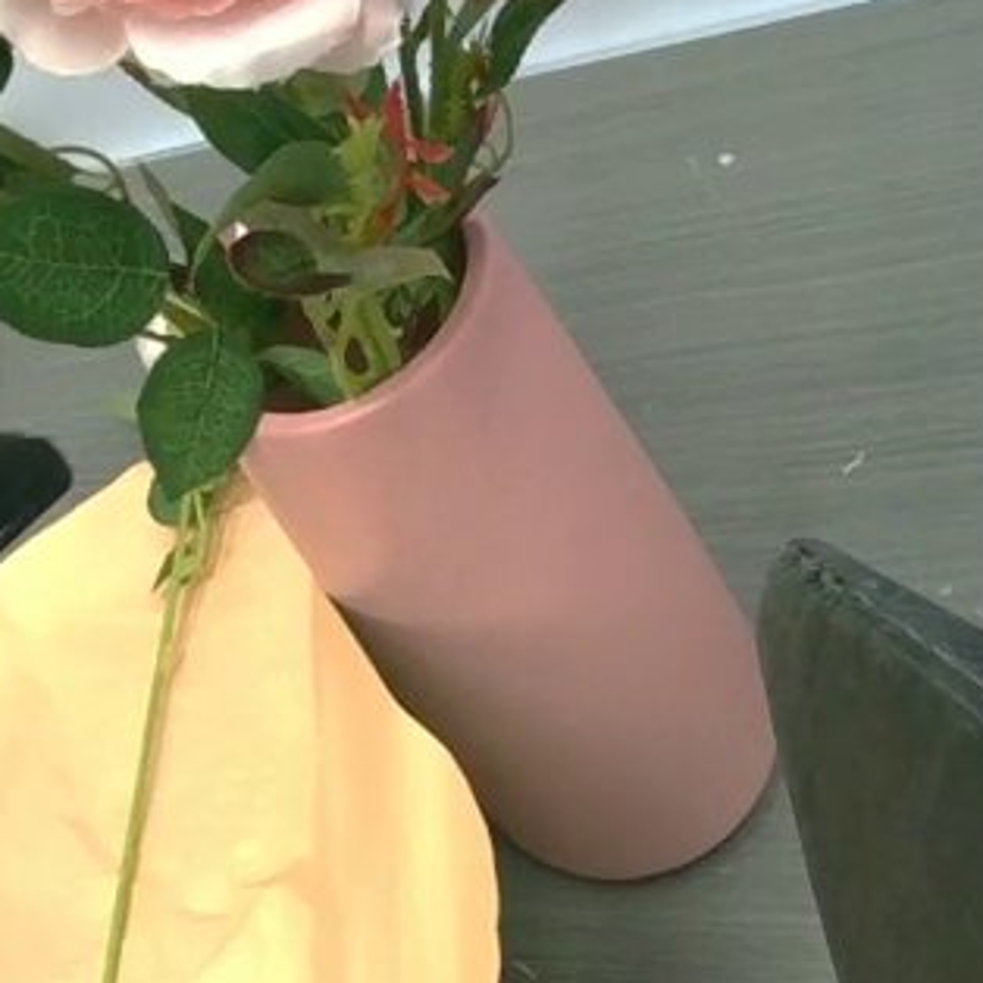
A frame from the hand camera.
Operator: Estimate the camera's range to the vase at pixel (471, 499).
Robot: About 34.8 centimeters from the camera.
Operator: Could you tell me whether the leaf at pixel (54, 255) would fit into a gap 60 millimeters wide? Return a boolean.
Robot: true
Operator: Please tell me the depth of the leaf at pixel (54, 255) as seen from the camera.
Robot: 28.5 centimeters or so.
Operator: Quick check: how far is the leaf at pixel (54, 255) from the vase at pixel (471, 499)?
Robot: Straight line: 12.4 centimeters.
